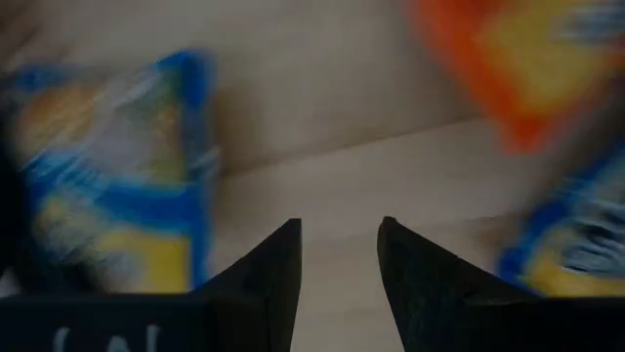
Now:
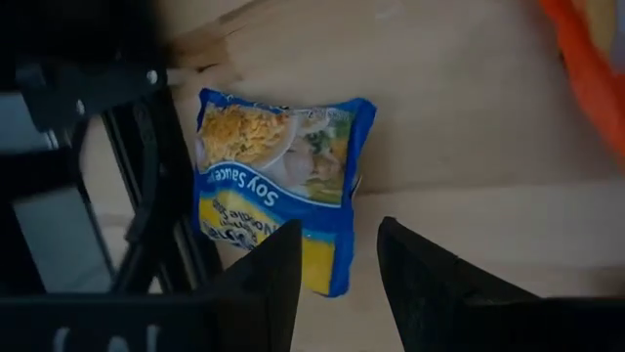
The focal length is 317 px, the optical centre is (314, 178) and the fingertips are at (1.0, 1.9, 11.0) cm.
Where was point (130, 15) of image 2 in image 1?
out of view
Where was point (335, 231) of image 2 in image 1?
[185, 223]
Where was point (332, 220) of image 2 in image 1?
[177, 210]
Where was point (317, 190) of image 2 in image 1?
[149, 177]
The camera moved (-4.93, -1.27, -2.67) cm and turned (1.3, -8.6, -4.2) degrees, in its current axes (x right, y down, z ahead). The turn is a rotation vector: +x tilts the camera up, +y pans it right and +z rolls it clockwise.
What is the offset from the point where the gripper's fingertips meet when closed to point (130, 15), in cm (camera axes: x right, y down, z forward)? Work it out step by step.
Same point in image 1: out of view, so can't triangulate
Estimated depth ≈ 23.7 cm
Right of the camera ≈ -14.0 cm
Down from the camera ≈ -12.4 cm
Offset = (right, down, depth) - fingertips = (-14.0, -12.4, 23.7) - (1.0, 1.9, 11.0) = (-15.0, -14.3, 12.7) cm
Would closing now pinch that exact spot? no
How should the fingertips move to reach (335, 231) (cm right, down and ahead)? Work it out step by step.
Same point in image 1: (185, 223)
Lens distortion: small
Corrected for the turn = (185, 223) rotated by (-1.3, 8.6, 4.2) degrees = (234, 221)
Parallax in x = 234 - 335 = -101 px
Pixels from centre = 234 - 314 = -80 px
Depth = (focal length × move right - pixels from centre × move ahead) / parallax = (317 × (-4.93) - (-80) × (-2.67)) / (-101) = (-1562.81 - 213.6) / (-101) = -1776.41 / (-101) = 17.6 cm
Right of the camera = (x - centre x) × depth / focal length = (335 - 314) × 17.6 / 317 = 1.2 cm
Down from the camera = (y - centre y) × depth / focal length = (231 - 178) × 17.6 / 317 = 2.9 cm
Offset = (right, down, depth) - fingertips = (1.2, 2.9, 17.6) - (1.0, 1.9, 11.0) = (0.2, 1.0, 6.6) cm
Would closing now pinch that exact spot? no
